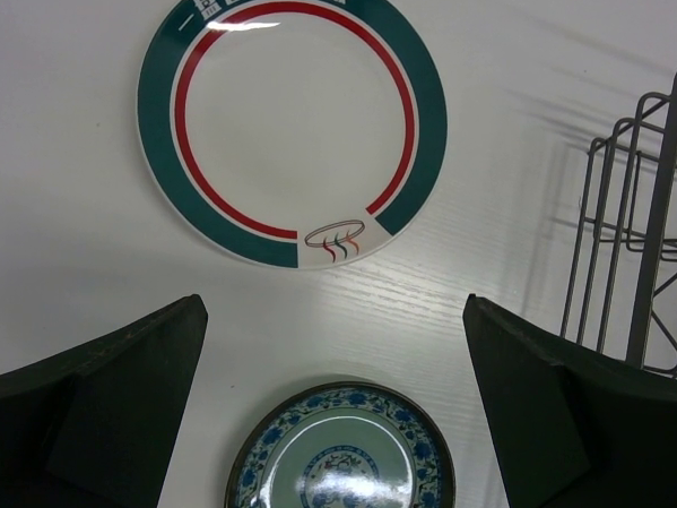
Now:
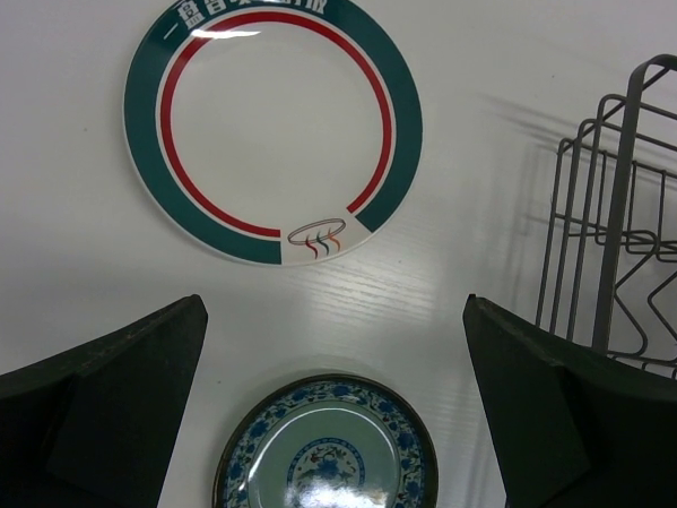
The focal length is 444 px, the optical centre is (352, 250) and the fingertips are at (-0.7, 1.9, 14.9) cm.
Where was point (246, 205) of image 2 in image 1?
[261, 206]
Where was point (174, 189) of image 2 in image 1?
[187, 187]
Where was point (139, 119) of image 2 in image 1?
[152, 115]
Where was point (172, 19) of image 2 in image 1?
[187, 10]
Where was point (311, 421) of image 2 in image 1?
[326, 428]
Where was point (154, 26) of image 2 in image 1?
[169, 16]
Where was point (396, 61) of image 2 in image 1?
[420, 54]
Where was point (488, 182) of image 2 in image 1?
[514, 183]
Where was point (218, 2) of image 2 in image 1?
out of view
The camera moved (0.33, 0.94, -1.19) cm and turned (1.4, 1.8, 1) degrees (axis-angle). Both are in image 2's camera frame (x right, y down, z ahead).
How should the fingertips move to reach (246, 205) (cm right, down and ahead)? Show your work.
Same point in image 1: (261, 206)
Lens distortion: small
Without the rotation = (261, 206) rotated by (-1.4, -1.8, -1) degrees = (246, 218)
Shift in y = 218 - 205 = 13 px
Pixels from centre = 218 - 250 = -32 px
Depth = (focal length * move down - pixels from centre * move ahead) / shift = (444 * 0.94 - (-32) * (-1.19)) / 13 = (417.36 - 38.08) / 13 = 379.28 / 13 = 29.2 cm
Right of the camera = (x - centre x) * depth / focal length = (246 - 352) * 29.2 / 444 = -7.0 cm
Down from the camera = (y - centre y) * depth / focal length = (205 - 250) * 29.2 / 444 = -3.0 cm
From the fingertips = (right, down, depth) - fingertips = (-7.0, -3.0, 29.2) - (-0.7, 1.9, 14.9) = (-6.3, -4.9, 14.3) cm
Would the fingertips close on that exact spot? no
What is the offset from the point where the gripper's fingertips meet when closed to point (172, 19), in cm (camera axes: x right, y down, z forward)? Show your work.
Same point in image 1: (187, 10)
Lens distortion: small
Without the rotation = (187, 10) rotated by (-1.4, -1.8, -1) degrees = (169, 24)
Shift in y = 24 - 19 = 5 px, too small to triangulate
Estimated depth ≈ 29.2 cm
Right of the camera ≈ -12.0 cm
Down from the camera ≈ -15.3 cm
From the fingertips = (right, down, depth) - fingertips = (-12.0, -15.3, 29.2) - (-0.7, 1.9, 14.9) = (-11.3, -17.2, 14.3) cm
Would the fingertips close on that exact spot? no
